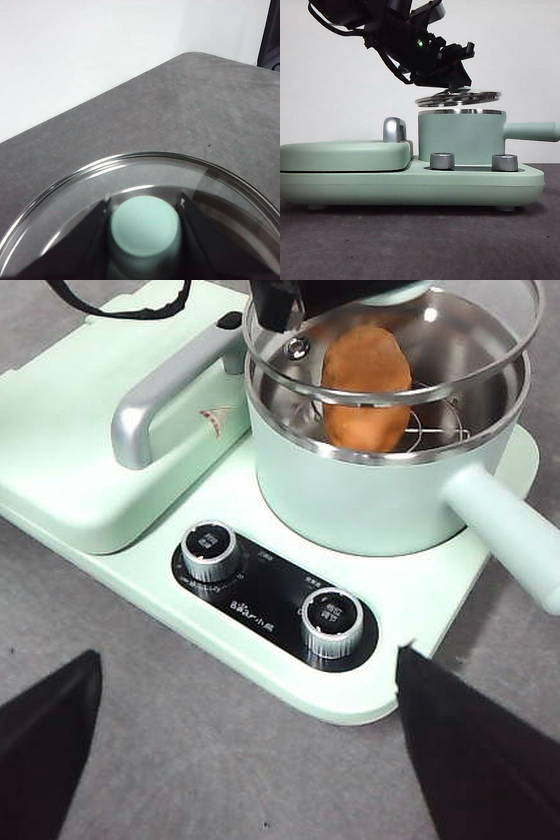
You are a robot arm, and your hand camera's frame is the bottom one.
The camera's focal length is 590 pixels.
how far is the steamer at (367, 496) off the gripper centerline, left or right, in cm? 6.5 right
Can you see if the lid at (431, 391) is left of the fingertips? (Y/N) N.
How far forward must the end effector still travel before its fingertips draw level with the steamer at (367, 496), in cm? 19.7
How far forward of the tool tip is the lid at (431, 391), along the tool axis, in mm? 192
